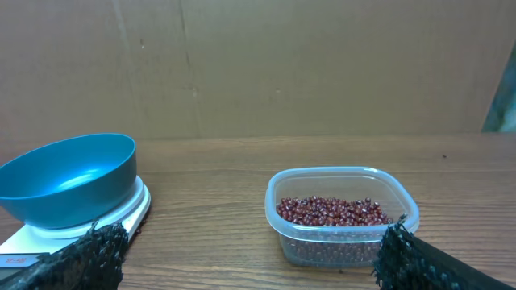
Looking at the image, the scale at x=35, y=241 is positioned relative to the teal bowl at x=63, y=165 in this vertical direction: down.
The scale at x=35, y=241 is out of line with the gripper, and to fix that it must be moved in the image to the right.
Looking at the gripper, you'd find the teal bowl at x=63, y=165 off to the left in this shot.
